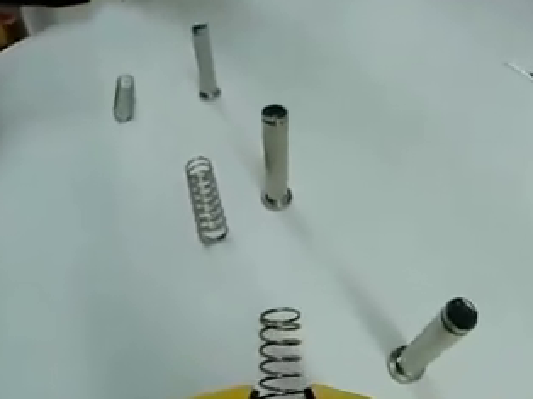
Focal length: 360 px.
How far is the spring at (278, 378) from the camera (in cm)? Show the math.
Actual size ~ 2.0 cm
Opposite edges: (258, 378), (306, 378)
Size in pixels = 306 - 258 = 48 px
Distance from the camera = focal length * actual size / size in pixels = 360 * 2.0 / 48 = 15.0 cm
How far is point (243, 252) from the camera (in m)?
0.178
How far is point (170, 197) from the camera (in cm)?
20.1
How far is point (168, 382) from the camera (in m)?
0.140
